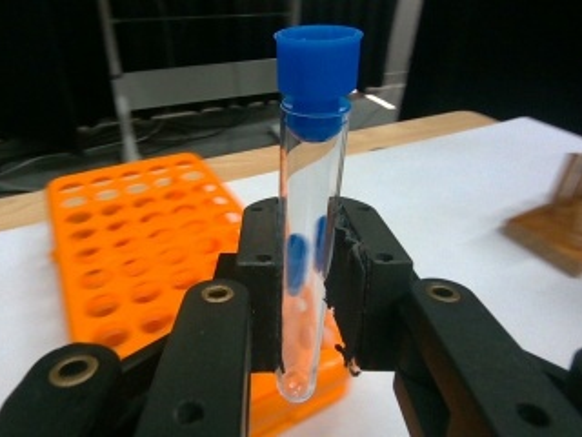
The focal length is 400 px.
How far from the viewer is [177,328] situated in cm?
6.2

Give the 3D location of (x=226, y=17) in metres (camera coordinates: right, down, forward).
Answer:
(-0.312, -0.964, 1.877)

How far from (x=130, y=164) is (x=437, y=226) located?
0.27m

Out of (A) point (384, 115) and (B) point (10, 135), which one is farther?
(A) point (384, 115)

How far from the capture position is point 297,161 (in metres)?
0.07

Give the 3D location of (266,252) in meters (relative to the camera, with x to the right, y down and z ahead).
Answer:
(-0.005, 0.007, 0.083)

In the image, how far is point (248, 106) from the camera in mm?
2328

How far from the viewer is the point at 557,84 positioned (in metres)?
1.10

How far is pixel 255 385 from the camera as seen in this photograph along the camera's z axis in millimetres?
171

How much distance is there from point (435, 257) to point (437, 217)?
2.40 inches

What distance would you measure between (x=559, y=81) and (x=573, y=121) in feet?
0.38

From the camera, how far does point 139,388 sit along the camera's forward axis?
0.214 ft

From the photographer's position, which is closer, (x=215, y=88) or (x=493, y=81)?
(x=493, y=81)

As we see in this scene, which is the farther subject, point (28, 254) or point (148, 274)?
point (28, 254)

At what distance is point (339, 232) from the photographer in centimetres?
9.1

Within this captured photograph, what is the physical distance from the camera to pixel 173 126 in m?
2.05

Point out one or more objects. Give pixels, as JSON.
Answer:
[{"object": "clear test tube", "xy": [311, 182]}]

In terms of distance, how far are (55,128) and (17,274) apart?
143.4 cm
